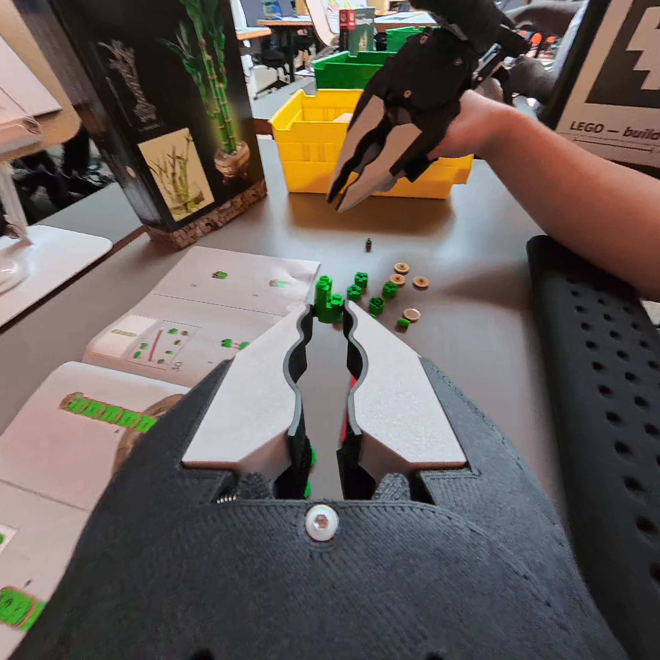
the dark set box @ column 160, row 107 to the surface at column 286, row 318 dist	32.4 centimetres.
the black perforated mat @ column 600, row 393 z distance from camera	20.8 centimetres.
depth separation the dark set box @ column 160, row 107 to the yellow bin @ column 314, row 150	12.3 centimetres.
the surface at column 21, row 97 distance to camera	26.0 centimetres.
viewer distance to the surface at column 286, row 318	11.8 centimetres.
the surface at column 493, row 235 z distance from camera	37.9 centimetres.
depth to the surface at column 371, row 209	43.1 centimetres.
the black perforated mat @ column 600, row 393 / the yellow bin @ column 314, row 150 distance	43.8 centimetres.
